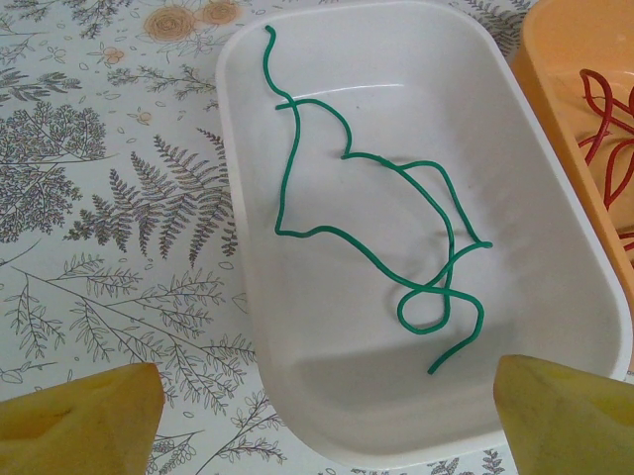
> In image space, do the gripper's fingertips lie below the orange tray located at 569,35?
Yes.
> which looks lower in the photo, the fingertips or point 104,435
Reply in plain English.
In the photo, point 104,435 appears lower than the fingertips.
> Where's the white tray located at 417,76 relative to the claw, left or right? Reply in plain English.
My answer: right.
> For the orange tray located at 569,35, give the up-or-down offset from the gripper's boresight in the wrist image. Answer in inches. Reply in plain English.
Around 3.3 in up, I think.
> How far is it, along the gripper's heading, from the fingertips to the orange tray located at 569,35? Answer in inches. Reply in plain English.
Looks like 9.1 in.
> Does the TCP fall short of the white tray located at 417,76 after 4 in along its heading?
Yes.
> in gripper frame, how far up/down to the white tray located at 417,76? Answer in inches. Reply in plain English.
Go 2.2 in up.
